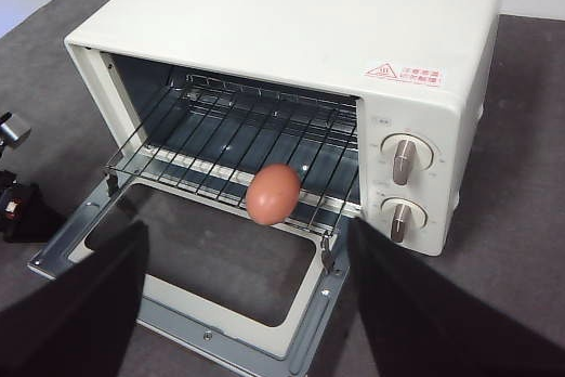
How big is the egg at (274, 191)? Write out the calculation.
True size ≈ 6.0 cm
Opposite edges: (258, 223), (287, 166)
Size in the image = √((287 - 258)² + (223 - 166)²) = 64 px
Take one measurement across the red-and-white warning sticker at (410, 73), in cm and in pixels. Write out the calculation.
True size ≈ 4.9 cm
Opposite edges: (369, 68), (441, 78)
Size in the image = √((441 - 369)² + (78 - 68)²) = 73 px
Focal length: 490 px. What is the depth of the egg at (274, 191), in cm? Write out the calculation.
Depth = focal length × true size / size in the image = 490 × 6.0 / 64 = 45.9 cm
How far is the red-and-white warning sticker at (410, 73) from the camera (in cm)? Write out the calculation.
Depth = focal length × true size / size in the image = 490 × 4.9 / 73 = 32.9 cm
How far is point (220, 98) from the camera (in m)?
0.623
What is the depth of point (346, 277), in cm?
46.0
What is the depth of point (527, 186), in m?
0.494
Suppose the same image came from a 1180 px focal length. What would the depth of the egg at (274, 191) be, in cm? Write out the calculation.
Depth = focal length × true size / size in the image = 1180 × 6.0 / 64 = 110.6 cm
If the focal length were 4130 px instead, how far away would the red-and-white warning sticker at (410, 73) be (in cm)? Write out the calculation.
Depth = focal length × true size / size in the image = 4130 × 4.9 / 73 = 277.2 cm
